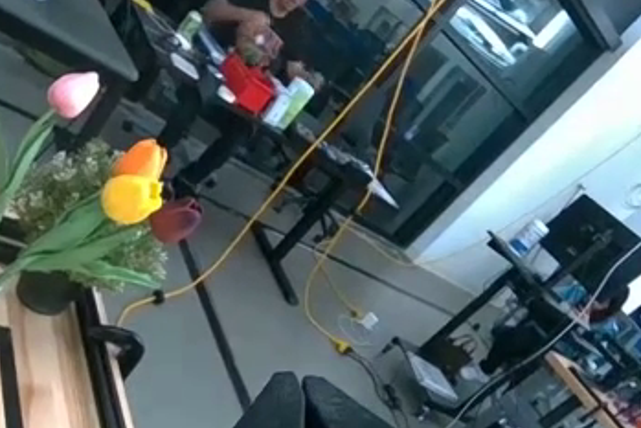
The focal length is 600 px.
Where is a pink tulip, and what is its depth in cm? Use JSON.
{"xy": [76, 89], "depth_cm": 49.8}
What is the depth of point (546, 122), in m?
4.996
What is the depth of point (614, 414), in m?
2.651
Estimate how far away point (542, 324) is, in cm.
323.7
